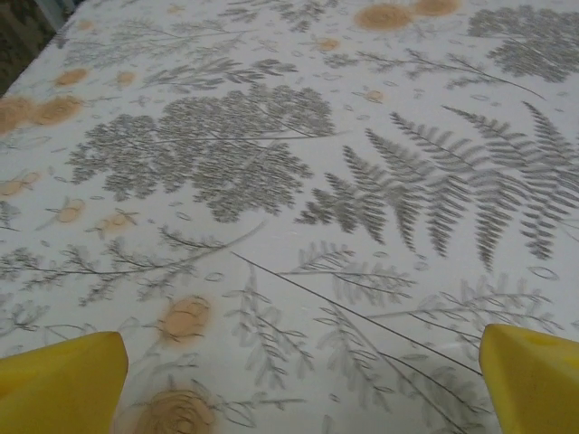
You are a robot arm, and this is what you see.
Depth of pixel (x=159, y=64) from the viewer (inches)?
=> 10.1 inches from the camera.
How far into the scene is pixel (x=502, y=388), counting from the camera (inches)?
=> It's about 3.3 inches away.
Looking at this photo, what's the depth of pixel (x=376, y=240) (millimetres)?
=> About 153 millimetres.
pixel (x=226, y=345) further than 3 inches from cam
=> yes
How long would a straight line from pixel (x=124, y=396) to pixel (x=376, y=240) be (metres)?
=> Roughly 0.116 metres.
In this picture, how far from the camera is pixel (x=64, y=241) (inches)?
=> 6.7 inches or so.
